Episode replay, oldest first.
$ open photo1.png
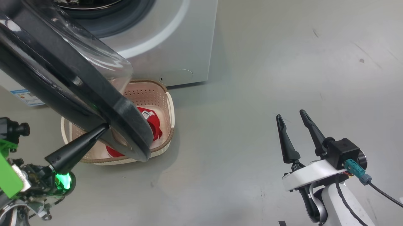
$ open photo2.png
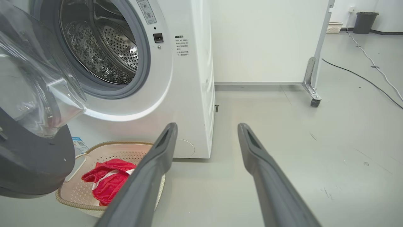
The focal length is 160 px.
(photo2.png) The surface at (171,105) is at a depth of 44.2 cm.
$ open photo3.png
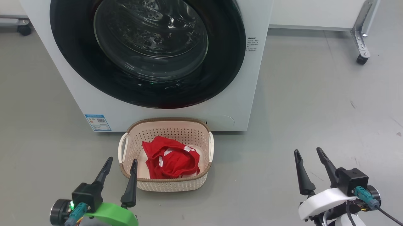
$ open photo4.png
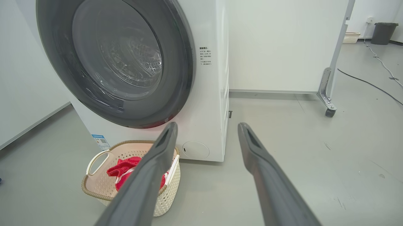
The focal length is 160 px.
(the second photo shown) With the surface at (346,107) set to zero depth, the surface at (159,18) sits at -46.1 cm.
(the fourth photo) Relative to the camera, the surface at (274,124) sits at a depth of 80.3 cm.
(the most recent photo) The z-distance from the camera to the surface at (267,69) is 90.0 cm.
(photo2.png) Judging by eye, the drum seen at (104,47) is 70.3 cm from the camera.
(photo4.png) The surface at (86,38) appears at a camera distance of 45.0 cm.
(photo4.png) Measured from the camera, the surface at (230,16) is 78.7 cm away.
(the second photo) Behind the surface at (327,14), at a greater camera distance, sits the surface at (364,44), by 93.4 cm.
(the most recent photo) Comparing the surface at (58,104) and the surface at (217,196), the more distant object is the surface at (58,104).
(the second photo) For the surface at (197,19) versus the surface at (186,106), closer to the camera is the surface at (197,19).
